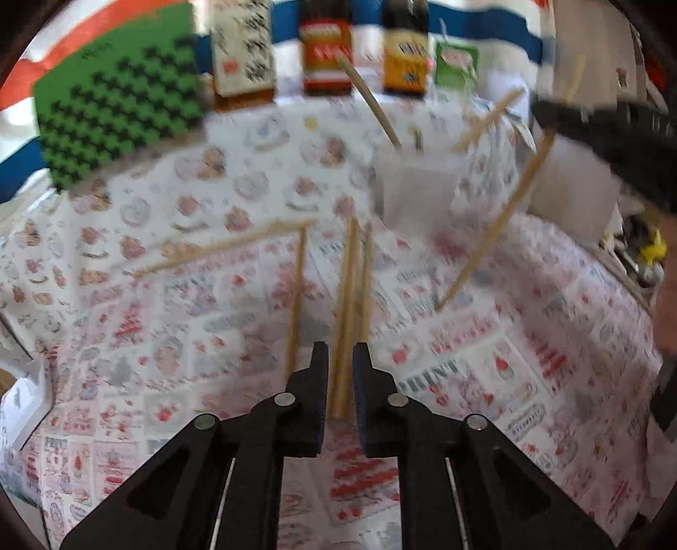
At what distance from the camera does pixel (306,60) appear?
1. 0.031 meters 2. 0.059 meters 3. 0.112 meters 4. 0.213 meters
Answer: 4.
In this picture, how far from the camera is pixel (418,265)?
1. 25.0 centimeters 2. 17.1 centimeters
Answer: 1.
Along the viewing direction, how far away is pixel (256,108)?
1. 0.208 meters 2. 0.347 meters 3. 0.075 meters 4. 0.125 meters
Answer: 1.
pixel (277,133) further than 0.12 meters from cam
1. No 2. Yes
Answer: 2.
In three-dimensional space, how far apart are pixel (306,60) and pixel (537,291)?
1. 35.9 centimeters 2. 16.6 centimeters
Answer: 1.
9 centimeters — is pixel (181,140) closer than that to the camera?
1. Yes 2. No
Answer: 2.
